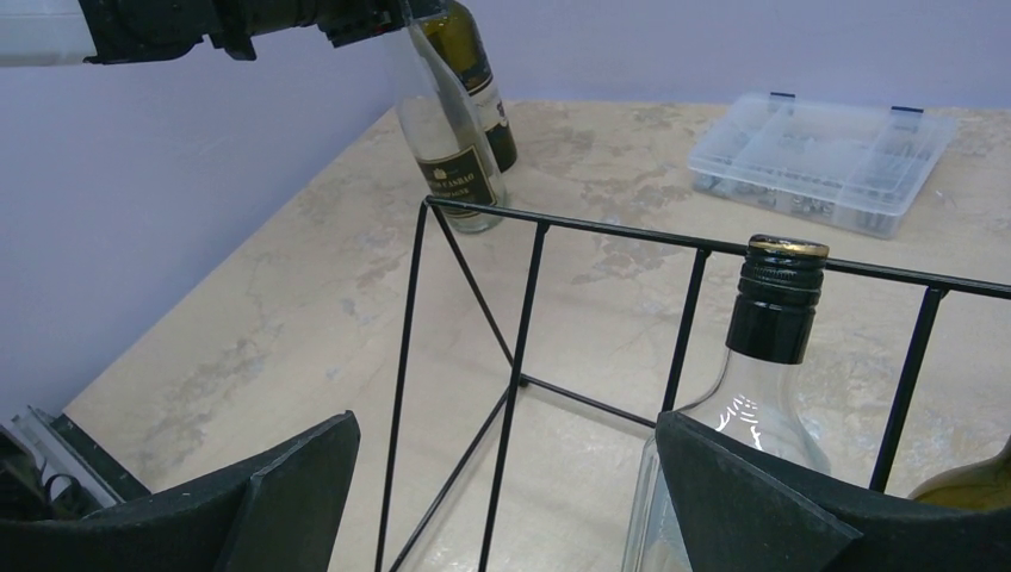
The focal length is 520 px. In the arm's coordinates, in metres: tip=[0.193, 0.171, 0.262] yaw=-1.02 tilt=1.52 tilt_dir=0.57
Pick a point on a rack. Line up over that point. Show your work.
Rack: pixel (938, 285)
Spot straight below the gripper: below the image
Error right in the image ~ 0.149 m
Error up in the image ~ 0.053 m
Image right, in the arm's axes = (cos(yaw), sin(yaw)) = (cos(-1.02), sin(-1.02)) = (0.523, -0.852)
Image up, in the arm's axes = (-sin(yaw), cos(yaw)) = (0.852, 0.523)
Move = error right * image right + error up * image up = 0.149 * (0.523, -0.852) + 0.053 * (0.852, 0.523) = (0.123, -0.099) m
Target = tip + move = (0.193, 0.171) + (0.123, -0.099) = (0.316, 0.072) m
Length of the move = sqrt(0.123**2 + (-0.099)**2) = 0.158 m
Lined up before moving (within 0.02 m)? 0.158 >= 0.02, so no
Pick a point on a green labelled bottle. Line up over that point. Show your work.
Green labelled bottle: pixel (971, 487)
Spot straight below the gripper: below the image
Error right in the image ~ 0.137 m
Error up in the image ~ -0.004 m
Image right, in the arm's axes = (cos(yaw), sin(yaw)) = (cos(-1.02), sin(-1.02)) = (0.523, -0.852)
Image up, in the arm's axes = (-sin(yaw), cos(yaw)) = (0.852, 0.523)
Move = error right * image right + error up * image up = 0.137 * (0.523, -0.852) + (-0.004) * (0.852, 0.523) = (0.068, -0.119) m
Target = tip + move = (0.193, 0.171) + (0.068, -0.119) = (0.261, 0.052) m
Length of the move = sqrt(0.068**2 + (-0.119)**2) = 0.137 m
Lined up before moving (within 0.02 m)? 0.137 >= 0.02, so no
